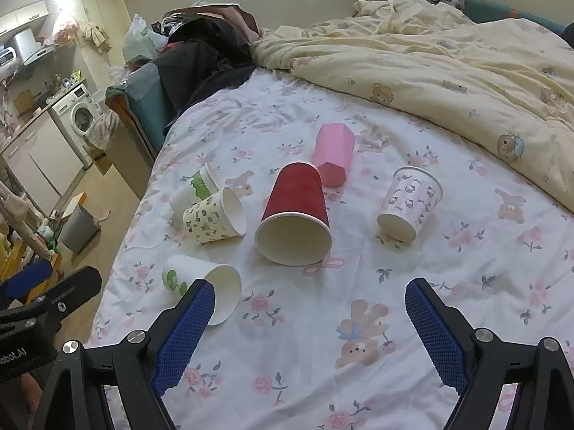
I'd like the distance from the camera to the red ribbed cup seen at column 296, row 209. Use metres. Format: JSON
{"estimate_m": 0.275}
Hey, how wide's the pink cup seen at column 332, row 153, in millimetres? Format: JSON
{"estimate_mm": 59}
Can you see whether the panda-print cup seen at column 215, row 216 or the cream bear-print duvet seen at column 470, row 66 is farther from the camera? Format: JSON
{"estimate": "cream bear-print duvet"}
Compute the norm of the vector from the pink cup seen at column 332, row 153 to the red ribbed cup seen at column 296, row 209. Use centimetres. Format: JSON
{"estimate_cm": 14.6}
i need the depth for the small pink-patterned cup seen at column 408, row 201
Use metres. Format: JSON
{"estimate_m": 0.285}
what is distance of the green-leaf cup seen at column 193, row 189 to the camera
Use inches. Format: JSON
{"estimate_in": 14.5}
